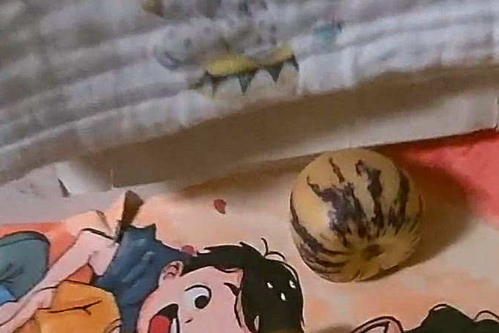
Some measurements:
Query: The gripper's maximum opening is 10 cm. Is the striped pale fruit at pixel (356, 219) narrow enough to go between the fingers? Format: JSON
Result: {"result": true}
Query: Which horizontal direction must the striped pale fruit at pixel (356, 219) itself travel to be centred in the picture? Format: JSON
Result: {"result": "left"}
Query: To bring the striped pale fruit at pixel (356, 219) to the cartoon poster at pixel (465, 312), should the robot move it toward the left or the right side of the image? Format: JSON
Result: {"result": "right"}
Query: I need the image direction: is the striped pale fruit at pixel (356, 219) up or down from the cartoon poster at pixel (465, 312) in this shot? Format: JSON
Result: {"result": "up"}
